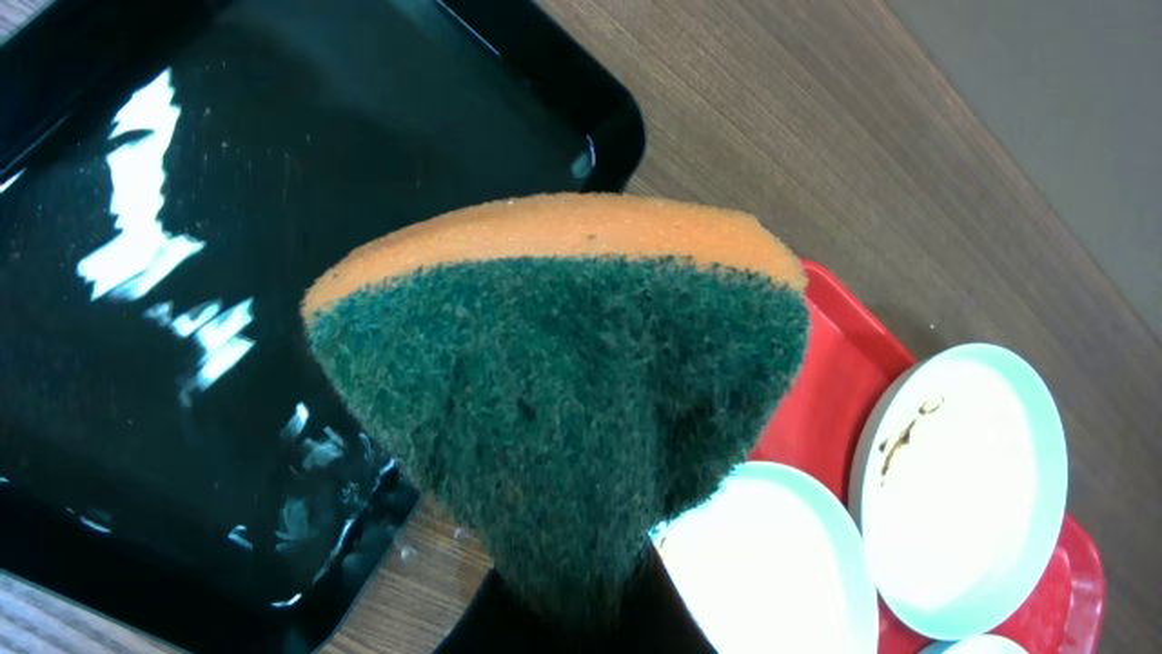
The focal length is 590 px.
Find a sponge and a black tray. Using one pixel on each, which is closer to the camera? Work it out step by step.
Sponge: pixel (558, 335), depth ≈ 6.1 cm
Black tray: pixel (333, 118), depth ≈ 25.0 cm
Depths: 6.1 < 25.0
Closer: sponge
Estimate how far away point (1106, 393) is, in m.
0.498
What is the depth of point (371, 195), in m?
0.254
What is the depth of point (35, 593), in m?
0.199
